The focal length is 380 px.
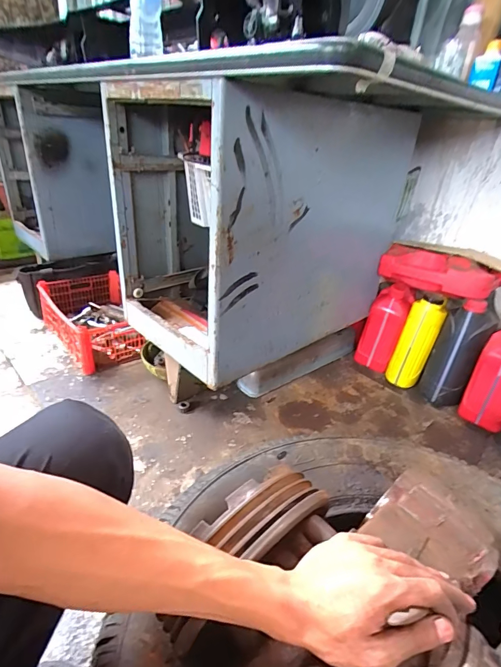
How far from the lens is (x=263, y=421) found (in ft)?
3.216

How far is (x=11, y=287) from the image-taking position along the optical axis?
1494mm

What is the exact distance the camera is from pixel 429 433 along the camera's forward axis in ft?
3.249

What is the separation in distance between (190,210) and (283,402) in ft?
1.866

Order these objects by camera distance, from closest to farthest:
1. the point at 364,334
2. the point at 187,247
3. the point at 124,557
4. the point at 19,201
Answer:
the point at 124,557, the point at 187,247, the point at 364,334, the point at 19,201

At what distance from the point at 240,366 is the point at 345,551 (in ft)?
1.758

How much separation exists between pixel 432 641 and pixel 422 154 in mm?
1142

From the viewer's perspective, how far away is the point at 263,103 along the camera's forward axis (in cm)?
60.2

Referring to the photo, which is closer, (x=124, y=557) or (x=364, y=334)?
(x=124, y=557)

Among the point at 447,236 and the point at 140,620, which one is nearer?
the point at 140,620

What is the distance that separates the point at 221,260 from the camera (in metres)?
0.677

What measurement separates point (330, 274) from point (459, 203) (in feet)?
1.559

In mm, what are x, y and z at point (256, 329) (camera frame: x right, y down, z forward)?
(14, -8, 821)

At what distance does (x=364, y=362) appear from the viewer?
1232 millimetres

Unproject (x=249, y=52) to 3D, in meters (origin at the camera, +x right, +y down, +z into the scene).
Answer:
(-0.002, -0.381, 0.513)

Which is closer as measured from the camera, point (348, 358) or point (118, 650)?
point (118, 650)

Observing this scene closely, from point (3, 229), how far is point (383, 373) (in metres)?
1.777

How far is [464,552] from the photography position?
437 millimetres

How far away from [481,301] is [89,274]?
1239mm

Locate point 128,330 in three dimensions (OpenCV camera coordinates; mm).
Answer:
(-368, -10, 1144)

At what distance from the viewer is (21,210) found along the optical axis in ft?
5.311

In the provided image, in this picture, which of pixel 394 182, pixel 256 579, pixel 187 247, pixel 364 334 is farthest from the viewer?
pixel 364 334

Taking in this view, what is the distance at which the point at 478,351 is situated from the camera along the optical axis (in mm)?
1003
